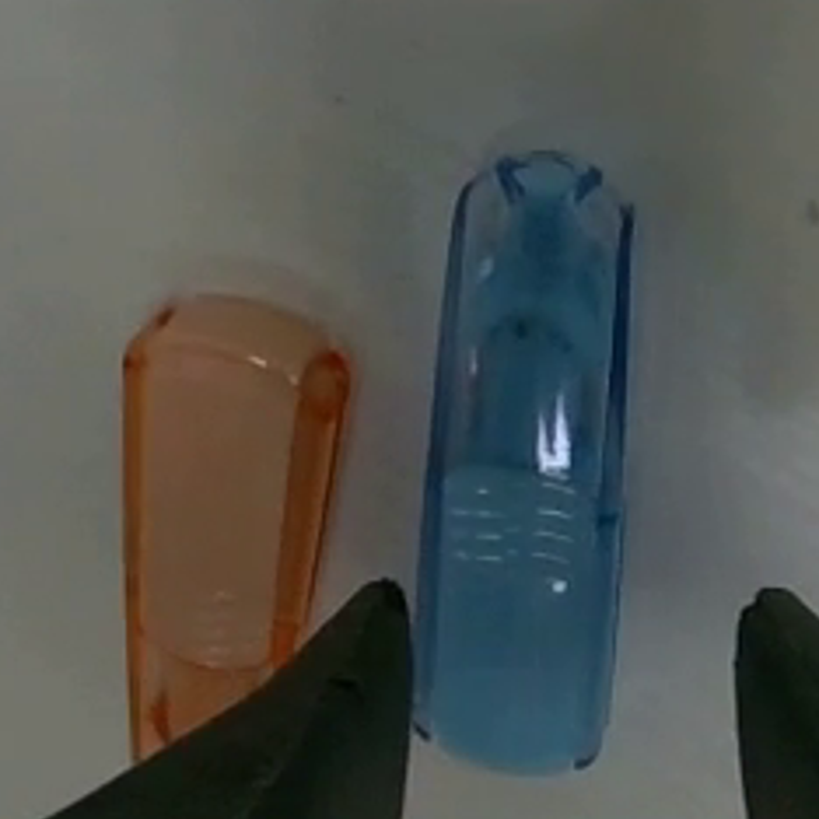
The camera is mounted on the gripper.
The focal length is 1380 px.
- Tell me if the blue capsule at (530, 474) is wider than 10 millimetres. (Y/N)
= Y
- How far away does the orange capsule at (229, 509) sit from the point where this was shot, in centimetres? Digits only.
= 17.6
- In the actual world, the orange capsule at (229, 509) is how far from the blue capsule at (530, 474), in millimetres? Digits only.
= 42
